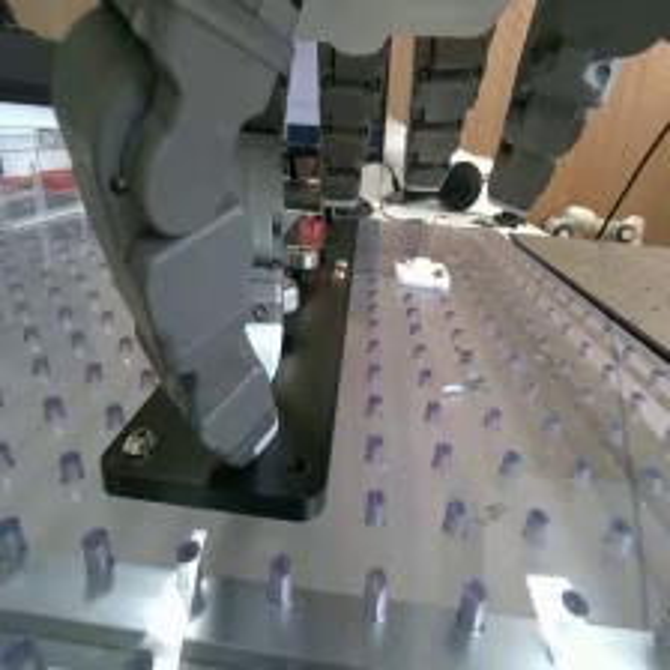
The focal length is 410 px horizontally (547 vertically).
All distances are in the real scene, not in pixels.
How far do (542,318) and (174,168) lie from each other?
266mm

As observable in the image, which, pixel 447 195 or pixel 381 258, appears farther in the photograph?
pixel 447 195

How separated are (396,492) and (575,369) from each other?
13.4cm

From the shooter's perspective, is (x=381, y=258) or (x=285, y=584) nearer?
(x=285, y=584)

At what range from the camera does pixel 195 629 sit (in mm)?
93

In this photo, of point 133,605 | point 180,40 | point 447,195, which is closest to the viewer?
point 180,40

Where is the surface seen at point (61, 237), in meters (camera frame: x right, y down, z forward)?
(-0.244, -0.063, 0.356)

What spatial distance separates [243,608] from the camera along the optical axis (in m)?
0.098

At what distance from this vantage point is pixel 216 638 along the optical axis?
0.302ft

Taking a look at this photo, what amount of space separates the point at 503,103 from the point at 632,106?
33.02 inches

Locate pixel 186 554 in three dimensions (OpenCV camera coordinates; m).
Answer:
(-0.040, 0.044, 0.108)

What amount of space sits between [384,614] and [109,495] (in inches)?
3.36

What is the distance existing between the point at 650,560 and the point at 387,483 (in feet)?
0.252

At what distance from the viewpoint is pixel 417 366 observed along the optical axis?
204 mm

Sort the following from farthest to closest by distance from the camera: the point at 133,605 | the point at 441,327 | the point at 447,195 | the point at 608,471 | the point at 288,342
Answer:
the point at 447,195 → the point at 441,327 → the point at 288,342 → the point at 608,471 → the point at 133,605

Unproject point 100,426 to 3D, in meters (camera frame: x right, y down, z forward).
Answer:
(-0.088, 0.026, 0.150)

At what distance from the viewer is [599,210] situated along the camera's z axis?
104.66 inches

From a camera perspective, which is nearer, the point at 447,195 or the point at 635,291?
the point at 635,291

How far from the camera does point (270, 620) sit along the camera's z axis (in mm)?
96

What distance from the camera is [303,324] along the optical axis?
21.8cm

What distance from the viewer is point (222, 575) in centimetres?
10.5

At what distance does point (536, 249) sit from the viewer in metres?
0.461

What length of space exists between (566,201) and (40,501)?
9.932 ft
